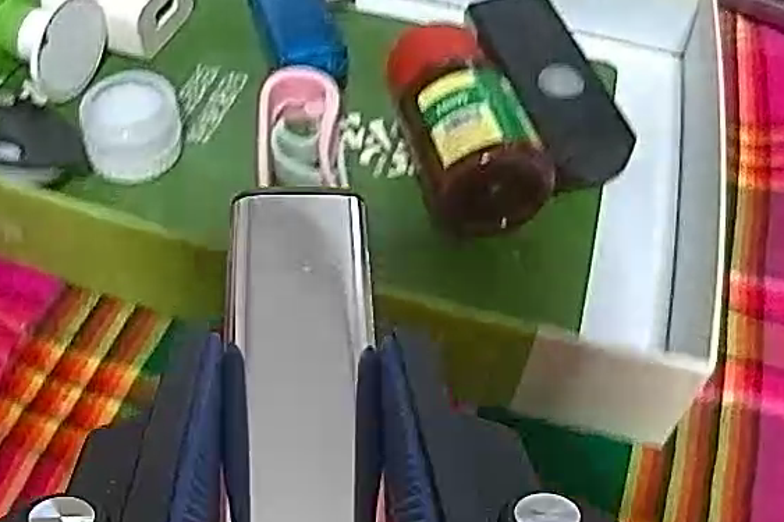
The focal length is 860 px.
Input: From the viewpoint of someone facing the lens, which side is the red-capped jar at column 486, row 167 on when compared to the white lid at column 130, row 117, right or left?
Output: left
Input: Would the left arm have the shorter reach to the black remote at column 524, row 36, if arms stood at the photo's left and right edges?
Output: no
Input: If I poke the right side of the black remote, as seen in the image, does it move closer to the white lid?
Output: yes
